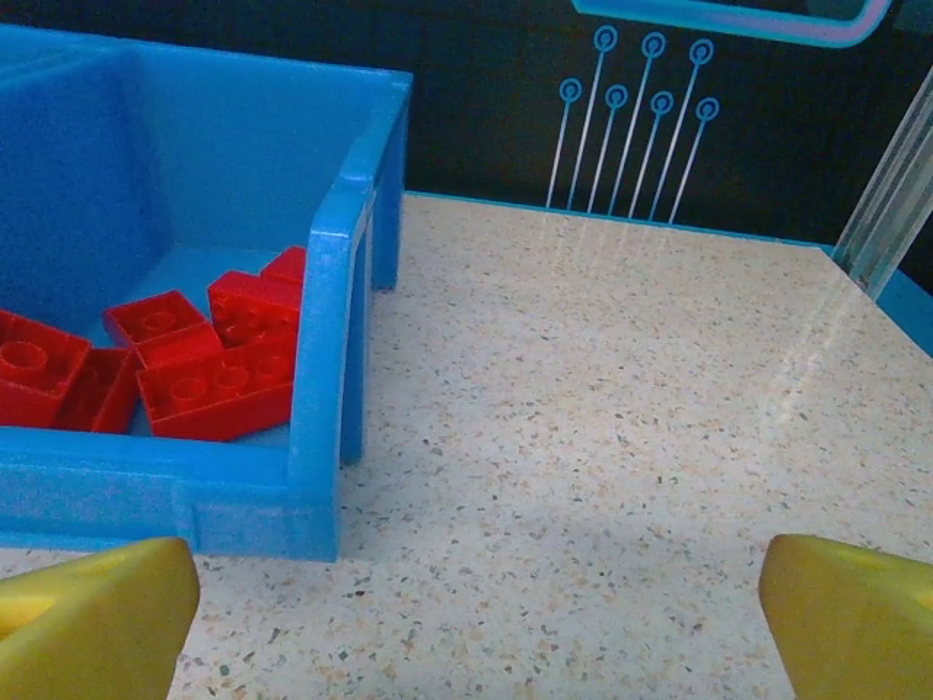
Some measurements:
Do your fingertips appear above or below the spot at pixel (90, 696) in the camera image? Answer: above
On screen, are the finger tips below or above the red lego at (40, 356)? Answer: below
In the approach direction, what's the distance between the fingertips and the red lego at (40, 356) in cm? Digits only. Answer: 10.1
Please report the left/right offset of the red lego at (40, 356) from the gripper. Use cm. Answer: 14.6 to the left
